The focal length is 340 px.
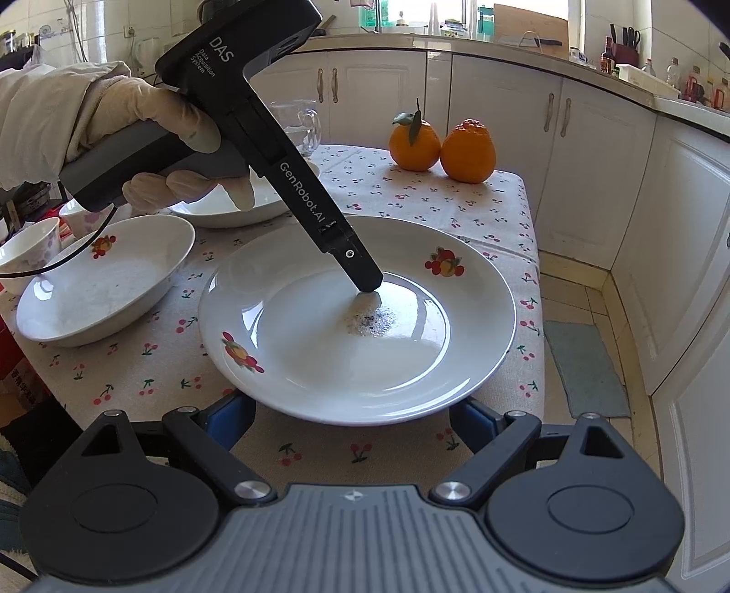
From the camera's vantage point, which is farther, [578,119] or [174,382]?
[578,119]

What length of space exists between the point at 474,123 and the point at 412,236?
1.011 feet

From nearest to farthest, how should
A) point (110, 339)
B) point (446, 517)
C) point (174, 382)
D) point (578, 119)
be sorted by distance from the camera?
1. point (446, 517)
2. point (174, 382)
3. point (110, 339)
4. point (578, 119)

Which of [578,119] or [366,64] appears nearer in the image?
[578,119]

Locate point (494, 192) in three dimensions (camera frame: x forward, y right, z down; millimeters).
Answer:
(420, 195, -168)

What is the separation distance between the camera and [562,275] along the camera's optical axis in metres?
1.19

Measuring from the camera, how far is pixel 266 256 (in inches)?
7.98

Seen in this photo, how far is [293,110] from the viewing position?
18.23 inches

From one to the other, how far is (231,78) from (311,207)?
0.08m

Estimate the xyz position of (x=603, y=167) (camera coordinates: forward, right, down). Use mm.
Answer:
(866, 878, -514)

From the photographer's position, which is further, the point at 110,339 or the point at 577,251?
the point at 577,251

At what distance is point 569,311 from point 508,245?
97.4cm

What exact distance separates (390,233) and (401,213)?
142 millimetres

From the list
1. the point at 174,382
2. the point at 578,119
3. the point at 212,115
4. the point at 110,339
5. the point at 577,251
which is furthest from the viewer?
the point at 577,251

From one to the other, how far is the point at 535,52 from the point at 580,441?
1184 mm

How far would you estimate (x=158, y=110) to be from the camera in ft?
0.44

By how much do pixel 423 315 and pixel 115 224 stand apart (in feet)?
1.05

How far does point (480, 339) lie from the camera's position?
0.512 feet

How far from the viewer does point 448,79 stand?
92.3 centimetres

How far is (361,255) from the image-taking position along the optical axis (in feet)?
0.56

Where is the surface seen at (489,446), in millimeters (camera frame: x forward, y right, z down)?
(72, 33, 32)

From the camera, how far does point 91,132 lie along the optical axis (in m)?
0.14

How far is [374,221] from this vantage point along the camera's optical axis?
0.23 metres
